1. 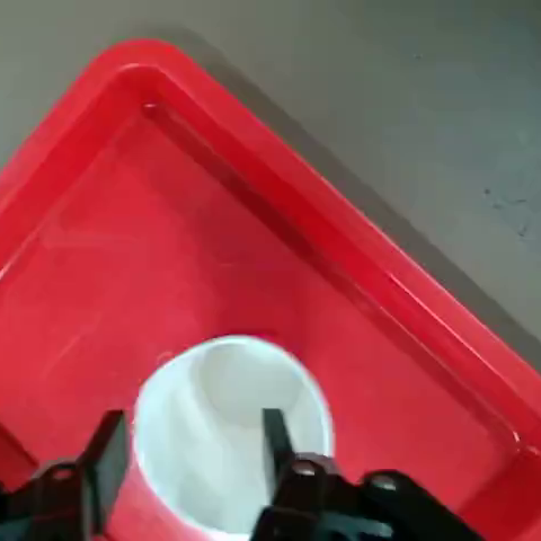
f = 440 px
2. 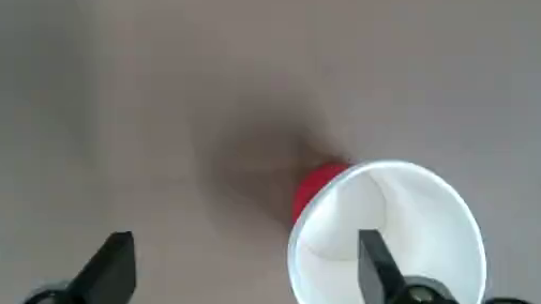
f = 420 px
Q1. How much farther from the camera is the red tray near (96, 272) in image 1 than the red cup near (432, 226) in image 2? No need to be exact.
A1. 7 centimeters

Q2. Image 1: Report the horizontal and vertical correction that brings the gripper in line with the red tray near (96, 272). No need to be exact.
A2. Left by 7 centimeters; up by 4 centimeters

